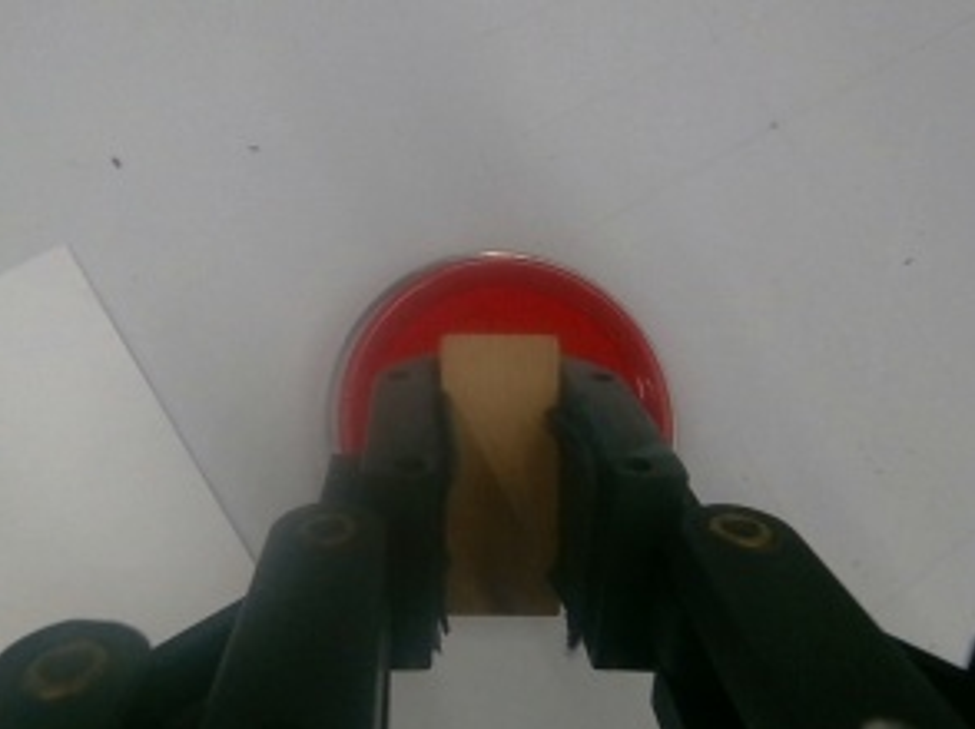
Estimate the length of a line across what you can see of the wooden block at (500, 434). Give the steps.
Actual size ≈ 3.6 cm
Opposite edges: (500, 336), (500, 614)
Size in pixels = 614 − 336 = 278 px
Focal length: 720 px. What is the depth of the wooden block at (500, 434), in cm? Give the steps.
Distance from the camera = focal length × actual size / size in pixels = 720 × 3.6 / 278 = 9.3 cm
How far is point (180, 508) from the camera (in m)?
0.160
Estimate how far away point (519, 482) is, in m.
0.092
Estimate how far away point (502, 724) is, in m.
0.160
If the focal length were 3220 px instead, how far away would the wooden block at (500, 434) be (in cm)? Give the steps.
Distance from the camera = focal length × actual size / size in pixels = 3220 × 3.6 / 278 = 41.7 cm
